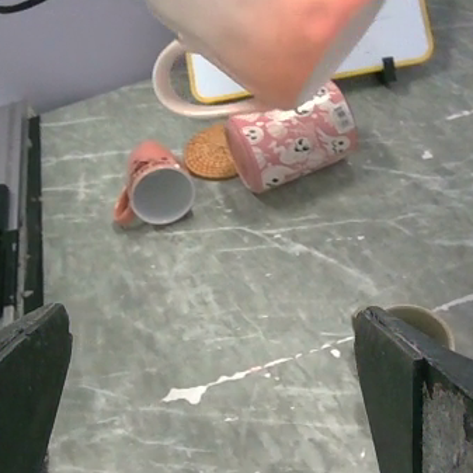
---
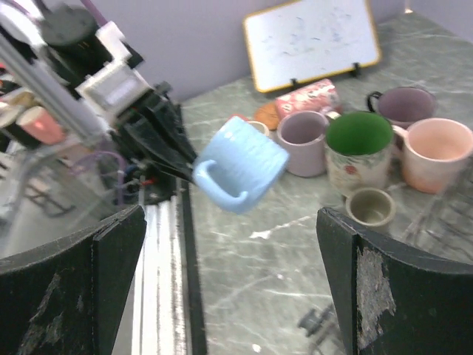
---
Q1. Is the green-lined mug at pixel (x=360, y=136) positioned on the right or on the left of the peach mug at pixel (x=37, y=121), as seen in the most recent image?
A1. right

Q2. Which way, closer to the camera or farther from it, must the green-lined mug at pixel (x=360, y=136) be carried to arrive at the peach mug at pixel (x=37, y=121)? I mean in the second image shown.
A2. farther

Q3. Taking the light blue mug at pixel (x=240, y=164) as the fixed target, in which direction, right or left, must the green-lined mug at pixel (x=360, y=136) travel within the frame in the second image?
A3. left

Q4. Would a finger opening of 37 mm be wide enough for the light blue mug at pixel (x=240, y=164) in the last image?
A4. no

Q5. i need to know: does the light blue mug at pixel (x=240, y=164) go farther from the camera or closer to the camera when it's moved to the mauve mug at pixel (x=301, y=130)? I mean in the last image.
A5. farther

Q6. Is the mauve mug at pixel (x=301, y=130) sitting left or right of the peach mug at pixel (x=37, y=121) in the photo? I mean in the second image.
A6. right

